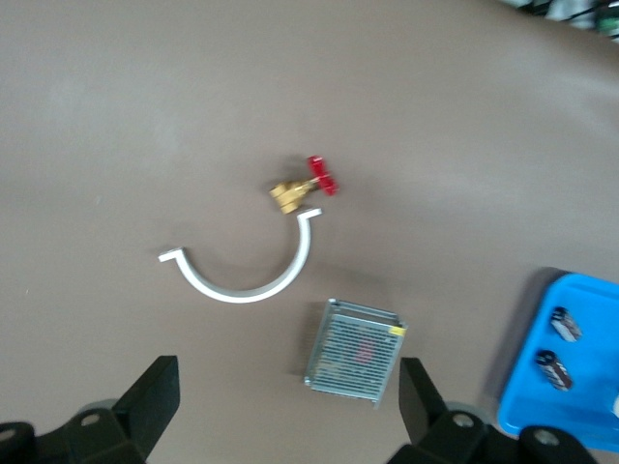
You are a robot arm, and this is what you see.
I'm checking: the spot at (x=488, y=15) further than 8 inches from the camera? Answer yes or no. yes
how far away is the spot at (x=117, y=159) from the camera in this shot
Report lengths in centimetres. around 43.4 centimetres
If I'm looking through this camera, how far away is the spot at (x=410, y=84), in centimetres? around 46.6 centimetres
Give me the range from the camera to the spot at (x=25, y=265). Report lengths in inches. around 17.4 inches
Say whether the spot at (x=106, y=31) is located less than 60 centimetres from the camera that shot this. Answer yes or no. yes
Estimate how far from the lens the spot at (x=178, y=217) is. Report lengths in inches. around 18.0 inches
